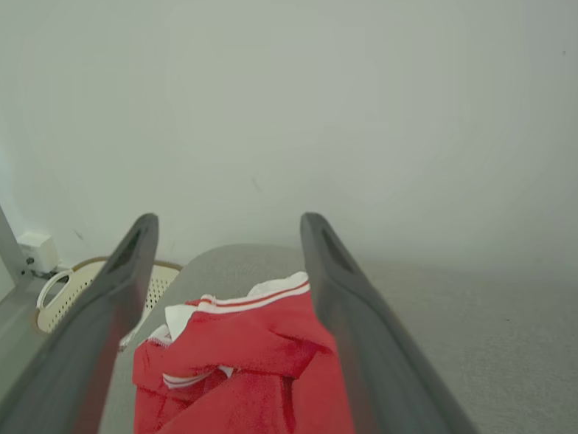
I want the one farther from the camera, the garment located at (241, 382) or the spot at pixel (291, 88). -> spot at pixel (291, 88)
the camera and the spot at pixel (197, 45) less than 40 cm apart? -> no
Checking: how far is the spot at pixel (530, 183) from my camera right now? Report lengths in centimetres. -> 52.2
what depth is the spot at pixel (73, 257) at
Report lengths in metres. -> 0.784
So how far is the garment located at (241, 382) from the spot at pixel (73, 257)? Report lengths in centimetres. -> 71.6
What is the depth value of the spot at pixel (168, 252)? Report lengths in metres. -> 0.714
